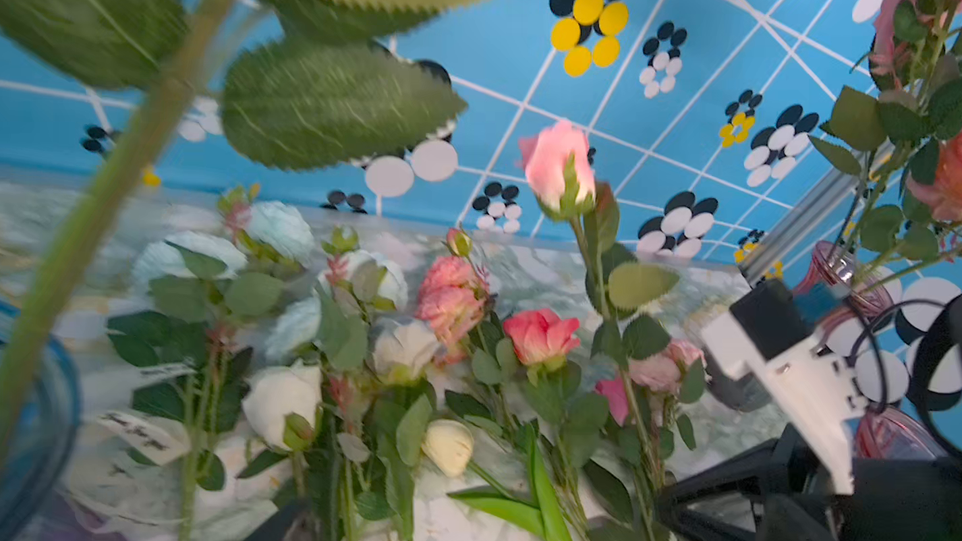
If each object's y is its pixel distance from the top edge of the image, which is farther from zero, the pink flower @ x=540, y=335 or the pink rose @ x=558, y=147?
The pink flower.
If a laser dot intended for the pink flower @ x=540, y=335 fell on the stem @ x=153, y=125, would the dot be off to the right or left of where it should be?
Left.
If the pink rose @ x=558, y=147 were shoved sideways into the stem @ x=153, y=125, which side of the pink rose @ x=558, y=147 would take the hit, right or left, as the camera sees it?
Left.
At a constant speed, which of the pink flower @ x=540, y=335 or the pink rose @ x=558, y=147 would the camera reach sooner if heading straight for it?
The pink rose.
